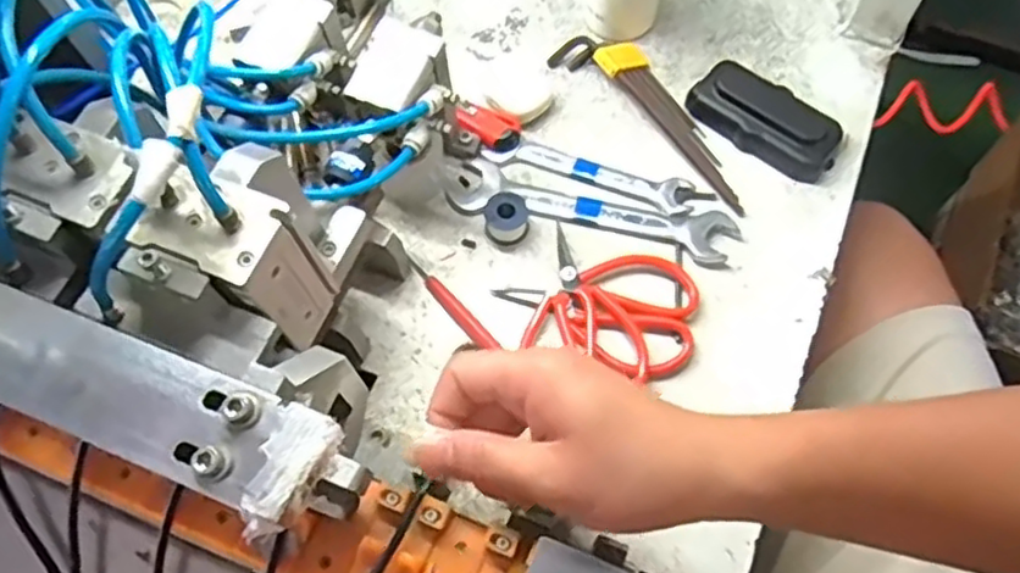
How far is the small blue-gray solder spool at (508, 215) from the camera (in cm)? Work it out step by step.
Edge pixels: (505, 191), (505, 246)
Real span across the line of sight: about 3.7 cm
Span in pixels = 246 - 191 = 55 px
Focal length: about 780 px
Distance = focal length * real span / span in pixels = 780 * 3.7 / 55 = 52.5 cm
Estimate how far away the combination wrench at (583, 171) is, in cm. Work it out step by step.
Edge pixels: (499, 140), (713, 199)
Real span across the line of sight: about 15.8 cm
Span in pixels = sqrt((713 - 499)^2 + (199 - 140)^2) = 222 px
Distance = focal length * real span / span in pixels = 780 * 15.8 / 222 = 55.5 cm
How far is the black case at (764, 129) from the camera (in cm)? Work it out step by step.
Edge pixels: (695, 84), (835, 162)
Real span across the line of sight: about 11.4 cm
Span in pixels = sqrt((835 - 695)^2 + (162 - 84)^2) = 160 px
Distance = focal length * real span / span in pixels = 780 * 11.4 / 160 = 55.6 cm
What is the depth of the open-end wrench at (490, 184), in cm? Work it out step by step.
Edge pixels: (445, 174), (743, 240)
Real span across the line of sight: about 21.2 cm
Span in pixels = sqrt((743 - 445)^2 + (240 - 174)^2) = 305 px
Distance = focal length * real span / span in pixels = 780 * 21.2 / 305 = 54.2 cm
